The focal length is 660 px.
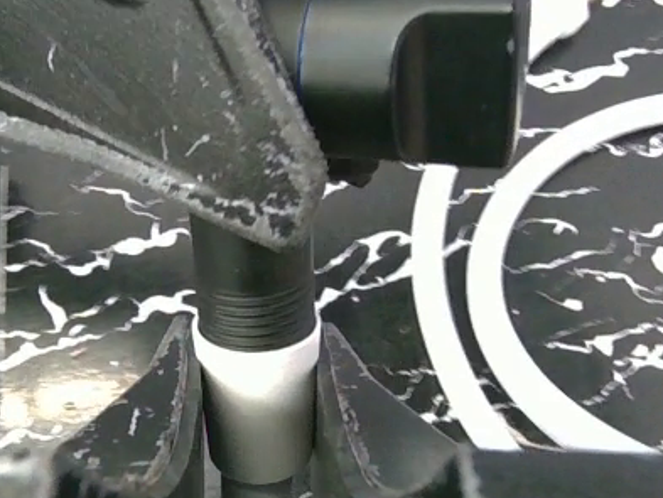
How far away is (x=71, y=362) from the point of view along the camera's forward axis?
28.6cm

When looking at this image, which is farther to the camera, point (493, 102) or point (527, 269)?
point (527, 269)

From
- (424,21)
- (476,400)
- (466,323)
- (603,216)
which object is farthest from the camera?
(603,216)

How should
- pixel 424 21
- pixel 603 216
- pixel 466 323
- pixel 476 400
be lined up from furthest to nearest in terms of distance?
pixel 603 216 > pixel 466 323 > pixel 476 400 > pixel 424 21

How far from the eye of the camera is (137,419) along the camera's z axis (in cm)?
8.9

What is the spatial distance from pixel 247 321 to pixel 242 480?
3.3 cm

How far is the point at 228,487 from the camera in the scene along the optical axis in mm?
123

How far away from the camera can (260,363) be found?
11.0 cm

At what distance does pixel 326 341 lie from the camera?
0.126 metres

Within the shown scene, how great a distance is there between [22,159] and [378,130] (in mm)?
297

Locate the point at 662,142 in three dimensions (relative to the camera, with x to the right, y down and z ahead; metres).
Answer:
(0.162, -0.052, 0.337)

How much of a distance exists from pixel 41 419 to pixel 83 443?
22.1 centimetres

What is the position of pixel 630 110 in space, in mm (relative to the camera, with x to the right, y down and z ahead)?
(145, -68, 334)

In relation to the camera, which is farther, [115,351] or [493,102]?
[115,351]

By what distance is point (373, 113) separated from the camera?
82 mm

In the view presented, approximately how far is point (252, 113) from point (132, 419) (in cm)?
4.5

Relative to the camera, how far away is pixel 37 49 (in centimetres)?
8.4

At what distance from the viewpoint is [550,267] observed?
0.309 m

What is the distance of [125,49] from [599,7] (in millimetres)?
355

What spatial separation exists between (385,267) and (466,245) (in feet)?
0.129

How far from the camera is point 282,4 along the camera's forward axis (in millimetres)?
83

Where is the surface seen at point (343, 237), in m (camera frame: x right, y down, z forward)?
(0.005, -0.005, 0.313)

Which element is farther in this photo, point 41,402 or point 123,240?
point 123,240
